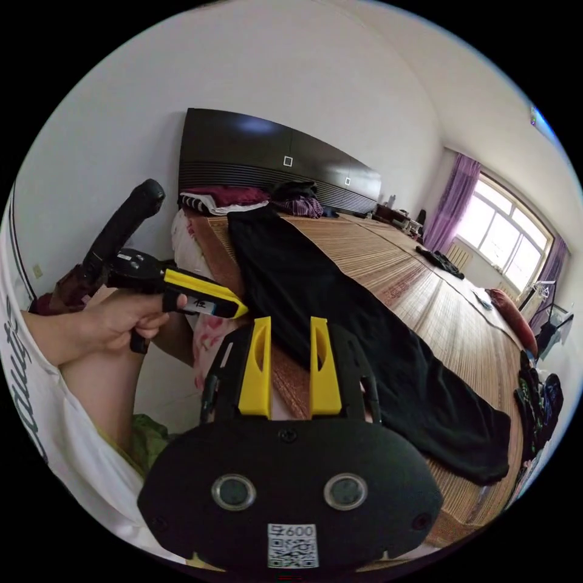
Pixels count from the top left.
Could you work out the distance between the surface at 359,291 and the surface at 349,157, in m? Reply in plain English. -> It comes to 2.00 metres.
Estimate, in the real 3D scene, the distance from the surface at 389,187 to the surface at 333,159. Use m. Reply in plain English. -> Somewhere around 1.60 metres.
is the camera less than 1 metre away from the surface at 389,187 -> no
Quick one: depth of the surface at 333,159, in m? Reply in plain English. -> It's roughly 1.46 metres from the lens.
